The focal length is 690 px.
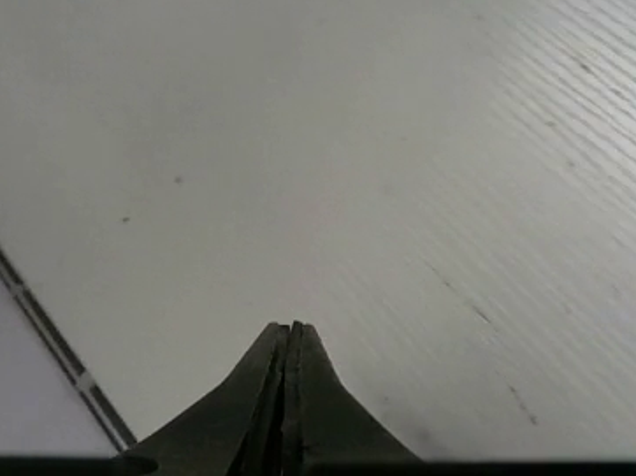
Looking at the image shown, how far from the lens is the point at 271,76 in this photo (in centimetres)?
30.3

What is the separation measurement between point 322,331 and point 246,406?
0.188 metres

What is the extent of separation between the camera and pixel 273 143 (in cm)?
30.0

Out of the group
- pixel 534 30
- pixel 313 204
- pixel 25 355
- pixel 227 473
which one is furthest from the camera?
pixel 25 355

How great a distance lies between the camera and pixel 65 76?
0.353m

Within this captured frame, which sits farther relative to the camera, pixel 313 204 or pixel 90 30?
pixel 90 30

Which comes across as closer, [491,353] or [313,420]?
[313,420]

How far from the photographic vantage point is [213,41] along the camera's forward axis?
31.7 cm

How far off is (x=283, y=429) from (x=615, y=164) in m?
0.193

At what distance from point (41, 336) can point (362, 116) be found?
0.196m

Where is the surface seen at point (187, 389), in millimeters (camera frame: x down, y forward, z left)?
(68, 308, 59)

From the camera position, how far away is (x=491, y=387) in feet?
0.832

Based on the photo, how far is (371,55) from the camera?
28.4 centimetres

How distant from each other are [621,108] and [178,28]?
0.650ft

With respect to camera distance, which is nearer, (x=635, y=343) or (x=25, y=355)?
(x=635, y=343)

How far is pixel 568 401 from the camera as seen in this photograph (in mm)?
242

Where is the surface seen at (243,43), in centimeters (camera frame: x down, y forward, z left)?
(-8.7, 31.0, 3.3)

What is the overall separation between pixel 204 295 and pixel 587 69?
0.595 ft

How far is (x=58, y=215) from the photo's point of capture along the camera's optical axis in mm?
348

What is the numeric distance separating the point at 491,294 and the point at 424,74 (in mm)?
90

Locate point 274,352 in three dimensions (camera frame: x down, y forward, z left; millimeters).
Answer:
(21, 125, 8)

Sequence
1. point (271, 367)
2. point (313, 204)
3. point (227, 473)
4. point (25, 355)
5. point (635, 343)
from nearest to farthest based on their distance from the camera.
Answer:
point (227, 473), point (271, 367), point (635, 343), point (313, 204), point (25, 355)

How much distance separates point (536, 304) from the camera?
0.819ft
